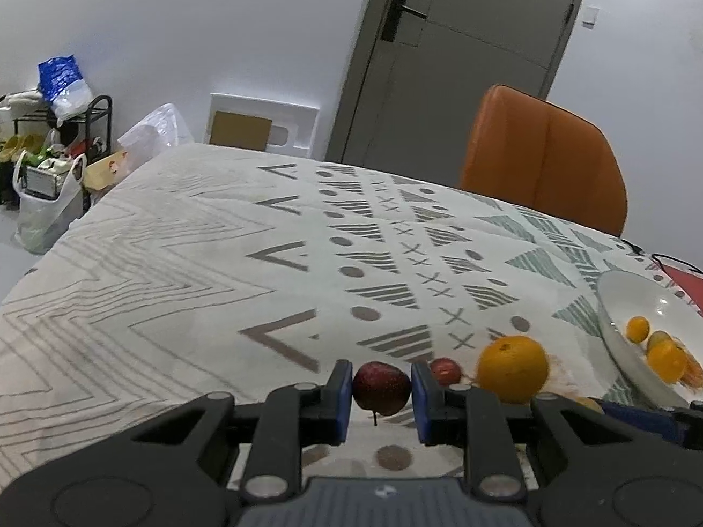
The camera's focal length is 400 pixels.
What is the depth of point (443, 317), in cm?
26.1
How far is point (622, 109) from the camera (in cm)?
115.9
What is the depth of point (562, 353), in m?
0.272
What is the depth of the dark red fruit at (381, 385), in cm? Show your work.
Physical span ≈ 1.8 cm
Opposite edges: (374, 411), (388, 364)
Span in the image = √((388 - 374)² + (411 - 364)²) = 49 px
Distance from the camera = focal length × physical span / span in the image = 400 × 1.8 / 49 = 14.7 cm
